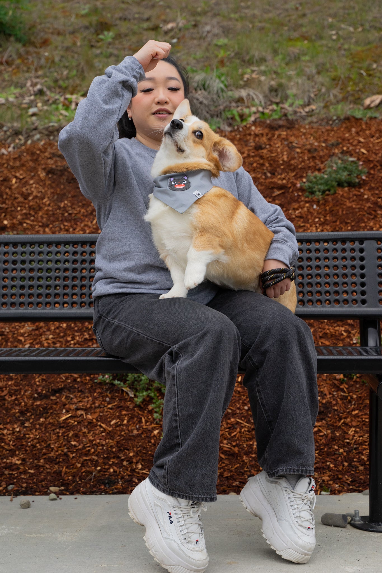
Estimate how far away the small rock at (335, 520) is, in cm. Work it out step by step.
Edges: (321, 518), (347, 521)
Actual span ≈ 10.8 cm
Apparent span = √((347 − 321)² + (521 − 518)²) = 26 px
Focal length ≈ 510 px
Distance from the camera = focal length × actual span / apparent span = 510 × 10.8 / 26 = 211.8 cm
